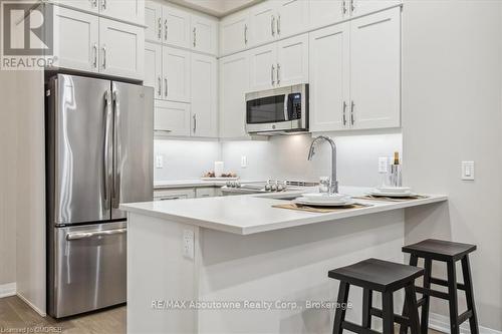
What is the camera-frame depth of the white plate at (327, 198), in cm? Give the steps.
Edge pixels: (296, 198), (351, 198)
Actual size across the line of sight ≈ 27.0 cm
Apparent size = 351 - 296 = 55 px
Focal length ≈ 400 px
Distance from the camera = focal length · actual size / apparent size = 400 · 27.0 / 55 = 196.4 cm
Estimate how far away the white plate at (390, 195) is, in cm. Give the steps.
Edge pixels: (370, 194), (415, 195)
Actual size across the line of sight ≈ 28.5 cm
Apparent size = √((415 - 370)² + (195 - 194)²) = 45 px
Distance from the camera = focal length · actual size / apparent size = 400 · 28.5 / 45 = 253.3 cm
